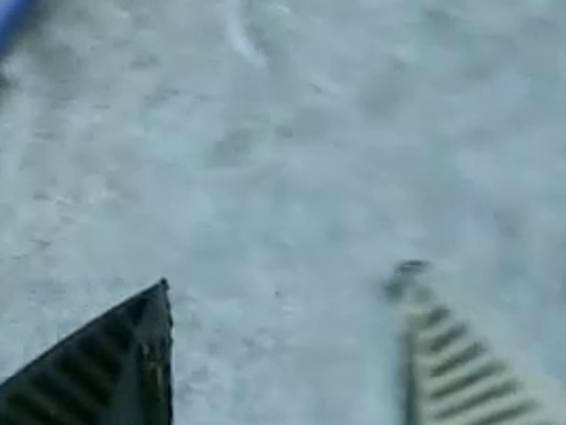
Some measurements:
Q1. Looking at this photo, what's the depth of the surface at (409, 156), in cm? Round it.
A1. 18

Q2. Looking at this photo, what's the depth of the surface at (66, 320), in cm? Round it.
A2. 20

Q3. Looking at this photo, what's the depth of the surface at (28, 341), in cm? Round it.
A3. 20

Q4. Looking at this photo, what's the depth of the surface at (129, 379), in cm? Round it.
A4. 12

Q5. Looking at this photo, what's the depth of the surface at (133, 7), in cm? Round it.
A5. 17

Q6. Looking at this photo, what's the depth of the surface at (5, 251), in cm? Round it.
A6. 19

